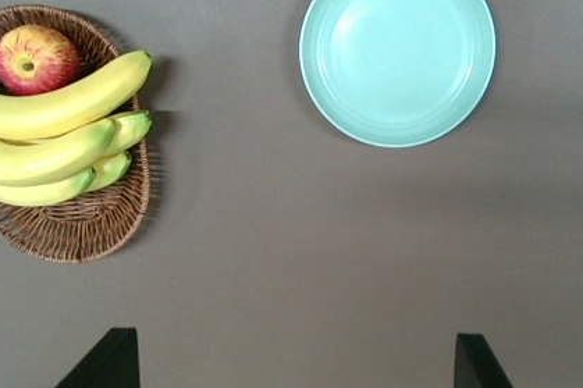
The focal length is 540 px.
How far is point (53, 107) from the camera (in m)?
0.51
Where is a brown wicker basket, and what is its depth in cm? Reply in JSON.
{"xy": [84, 230], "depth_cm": 61.0}
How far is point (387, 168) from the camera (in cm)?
60.0
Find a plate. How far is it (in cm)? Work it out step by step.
Pixel: (397, 42)
Opposite edges: (299, 47), (494, 47)
Span in pixels = 494 − 299 = 195 px
Physical span ≈ 19.9 cm
Depth = focal length × physical span ÷ span in pixels = 540 × 19.9 ÷ 195 = 55.1 cm
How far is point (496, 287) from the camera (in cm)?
62.9
